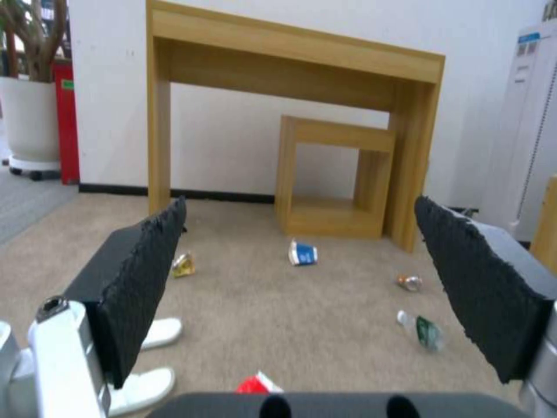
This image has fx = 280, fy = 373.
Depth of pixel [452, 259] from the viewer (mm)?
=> 99 mm
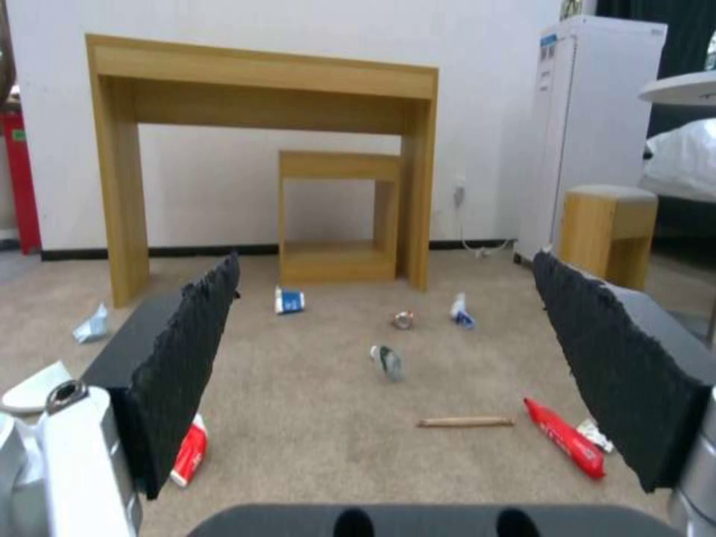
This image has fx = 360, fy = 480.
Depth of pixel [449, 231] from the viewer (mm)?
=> 2389 mm
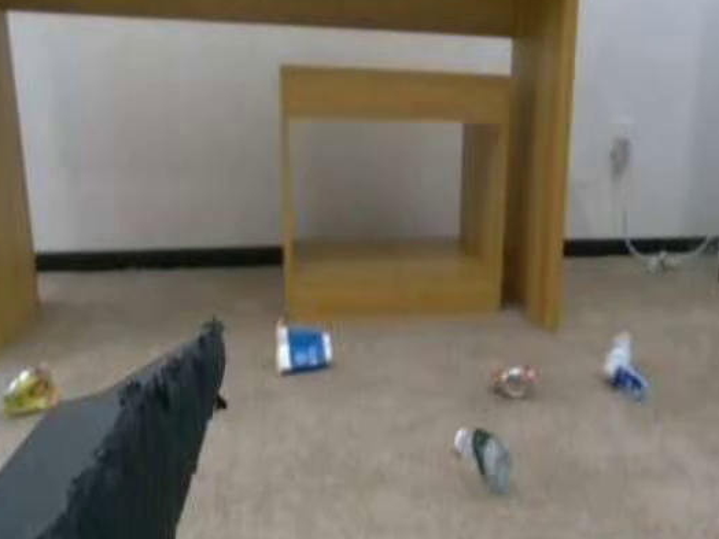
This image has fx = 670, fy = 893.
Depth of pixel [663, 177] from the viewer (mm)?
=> 2292 mm
